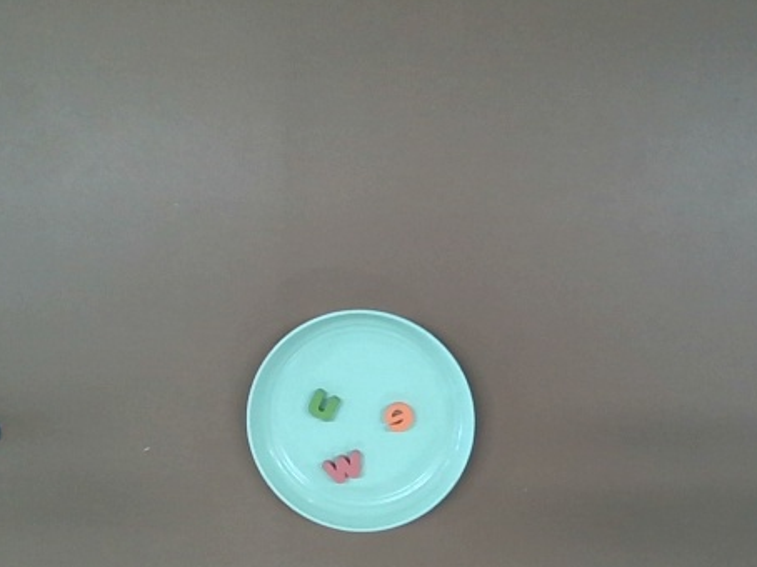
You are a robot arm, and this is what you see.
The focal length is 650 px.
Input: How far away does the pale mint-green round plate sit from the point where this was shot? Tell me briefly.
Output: Somewhere near 56.8cm.
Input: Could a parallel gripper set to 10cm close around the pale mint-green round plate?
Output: No.
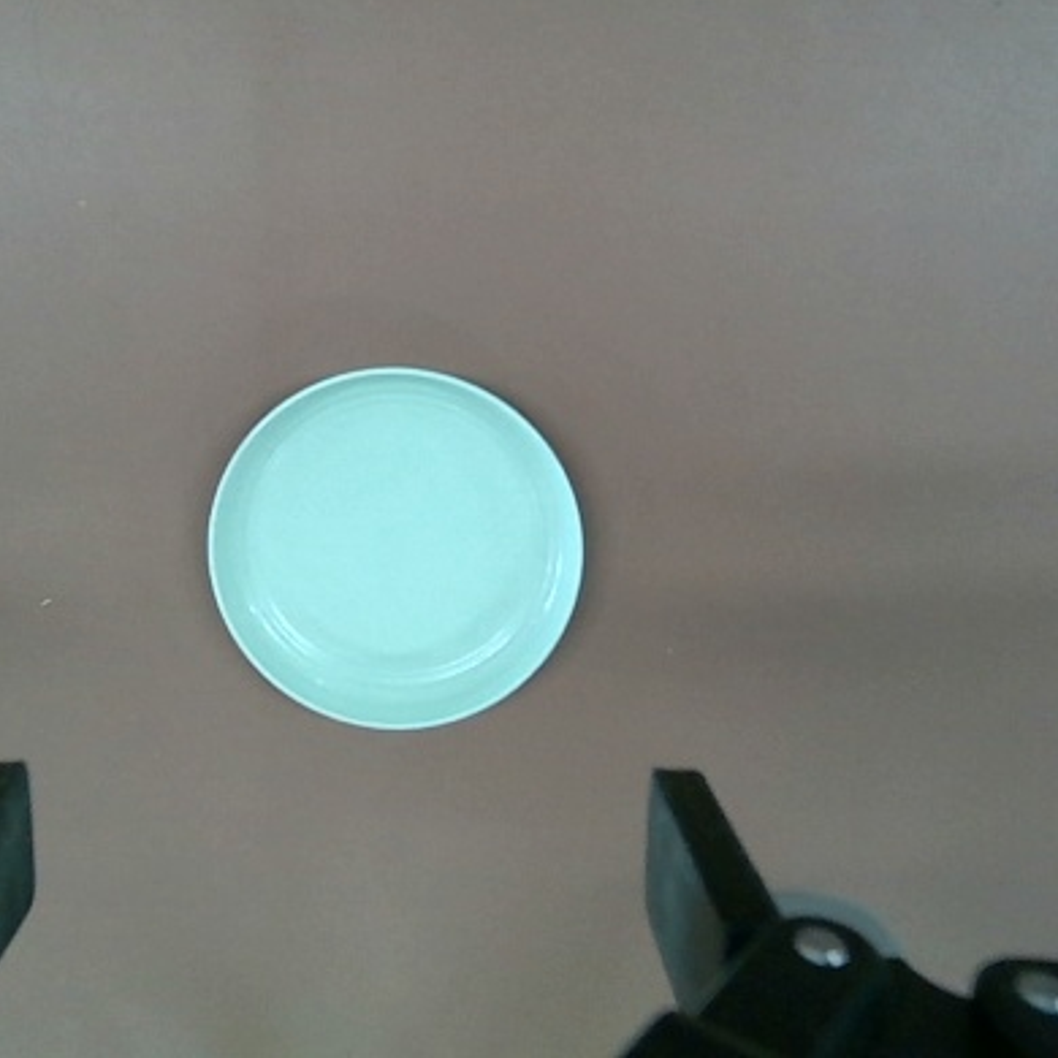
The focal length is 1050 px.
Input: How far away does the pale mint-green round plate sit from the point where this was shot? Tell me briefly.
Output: Somewhere near 57.1cm.
